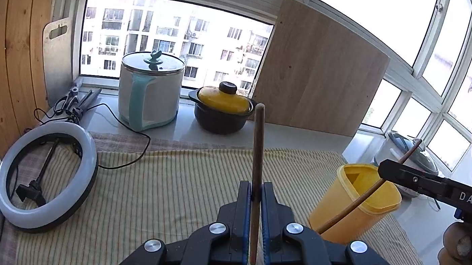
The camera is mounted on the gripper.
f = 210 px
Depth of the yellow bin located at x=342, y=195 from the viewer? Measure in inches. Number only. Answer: 12.2
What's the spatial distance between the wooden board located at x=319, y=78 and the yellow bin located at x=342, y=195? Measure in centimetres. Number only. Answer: 47.4
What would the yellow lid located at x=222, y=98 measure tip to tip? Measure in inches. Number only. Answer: 5.7
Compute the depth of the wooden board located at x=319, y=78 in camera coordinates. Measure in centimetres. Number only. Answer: 67.2
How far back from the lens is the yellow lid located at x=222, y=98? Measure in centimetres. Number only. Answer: 52.1
